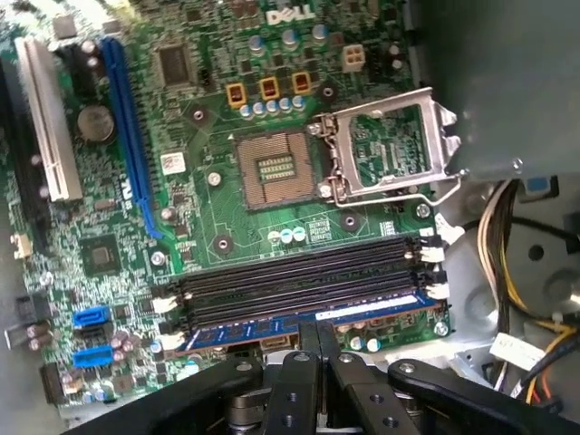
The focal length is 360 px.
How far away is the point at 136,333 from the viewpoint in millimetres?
213

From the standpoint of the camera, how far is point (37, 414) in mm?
205

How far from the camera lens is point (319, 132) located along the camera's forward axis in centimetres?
20.4

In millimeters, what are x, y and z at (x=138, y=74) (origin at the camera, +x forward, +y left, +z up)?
(202, 87, 83)

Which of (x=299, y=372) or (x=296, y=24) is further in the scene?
(x=296, y=24)

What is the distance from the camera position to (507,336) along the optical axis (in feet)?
0.628

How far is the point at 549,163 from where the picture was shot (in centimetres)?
12.5

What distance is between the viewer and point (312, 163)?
207mm

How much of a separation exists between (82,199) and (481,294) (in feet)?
0.820

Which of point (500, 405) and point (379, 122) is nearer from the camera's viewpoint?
point (500, 405)

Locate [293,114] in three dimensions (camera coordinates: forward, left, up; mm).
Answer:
(205, -2, 61)

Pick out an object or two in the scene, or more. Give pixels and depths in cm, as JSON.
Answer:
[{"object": "motherboard", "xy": [209, 208], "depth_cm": 20.8}, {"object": "processor socket", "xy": [273, 167], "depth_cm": 20.6}, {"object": "white latches", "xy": [165, 305], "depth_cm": 19.3}]

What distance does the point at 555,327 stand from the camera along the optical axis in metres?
0.196

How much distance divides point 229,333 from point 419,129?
0.157m

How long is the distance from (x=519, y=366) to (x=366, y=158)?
0.140m

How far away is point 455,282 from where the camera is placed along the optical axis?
22.4cm

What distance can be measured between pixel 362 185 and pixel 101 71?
0.160 m

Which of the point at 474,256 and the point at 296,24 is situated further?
the point at 474,256
